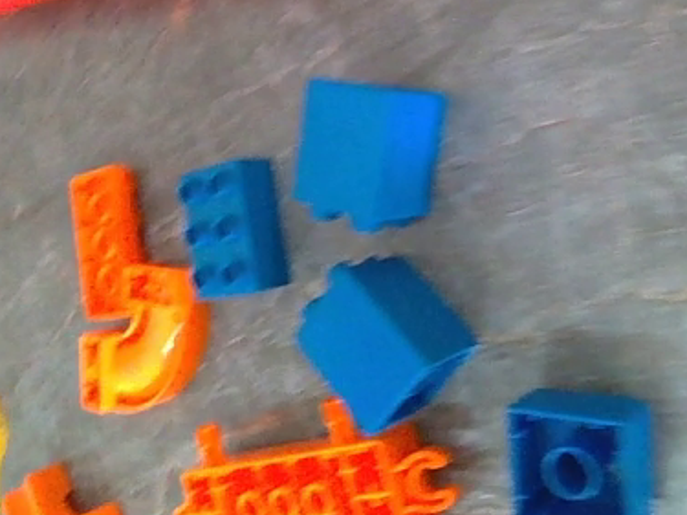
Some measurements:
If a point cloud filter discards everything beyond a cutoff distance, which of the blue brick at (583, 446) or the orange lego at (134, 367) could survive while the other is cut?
the blue brick
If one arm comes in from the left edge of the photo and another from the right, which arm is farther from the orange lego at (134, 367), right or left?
right
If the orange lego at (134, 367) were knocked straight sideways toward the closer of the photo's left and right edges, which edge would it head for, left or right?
left
